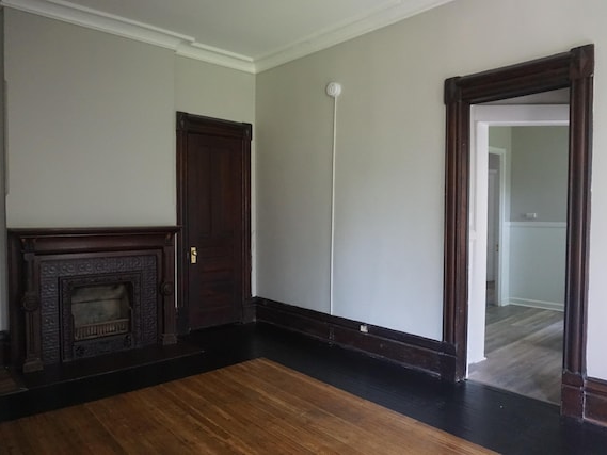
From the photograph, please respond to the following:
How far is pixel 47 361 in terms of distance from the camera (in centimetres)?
379

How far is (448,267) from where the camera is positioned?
11.6 feet

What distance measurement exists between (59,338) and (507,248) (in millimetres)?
5672

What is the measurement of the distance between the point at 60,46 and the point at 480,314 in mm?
4326

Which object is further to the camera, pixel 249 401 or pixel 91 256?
pixel 91 256

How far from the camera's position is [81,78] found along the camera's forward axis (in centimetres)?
405

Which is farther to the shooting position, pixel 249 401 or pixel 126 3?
pixel 126 3

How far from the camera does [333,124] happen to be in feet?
14.7

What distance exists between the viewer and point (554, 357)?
4.11 meters

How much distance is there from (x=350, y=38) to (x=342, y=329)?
9.01ft

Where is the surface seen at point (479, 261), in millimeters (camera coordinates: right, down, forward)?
(1547, 300, 4037)

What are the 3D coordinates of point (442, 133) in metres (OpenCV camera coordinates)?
(1.08, -0.73, 3.59)

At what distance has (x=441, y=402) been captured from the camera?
317cm

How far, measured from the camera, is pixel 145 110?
175 inches

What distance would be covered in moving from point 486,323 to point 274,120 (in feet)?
11.3

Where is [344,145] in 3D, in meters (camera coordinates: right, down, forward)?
(0.39, -0.78, 4.37)

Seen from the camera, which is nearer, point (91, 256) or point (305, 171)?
point (91, 256)

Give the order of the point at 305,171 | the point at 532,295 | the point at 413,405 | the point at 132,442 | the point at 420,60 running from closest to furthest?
the point at 132,442 < the point at 413,405 < the point at 420,60 < the point at 305,171 < the point at 532,295

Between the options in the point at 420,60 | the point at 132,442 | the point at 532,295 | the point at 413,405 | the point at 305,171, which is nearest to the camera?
the point at 132,442

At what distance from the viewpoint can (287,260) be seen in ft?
16.7

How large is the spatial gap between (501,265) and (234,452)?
5.11m

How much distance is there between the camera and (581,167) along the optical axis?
285cm

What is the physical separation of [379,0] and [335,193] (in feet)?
5.62
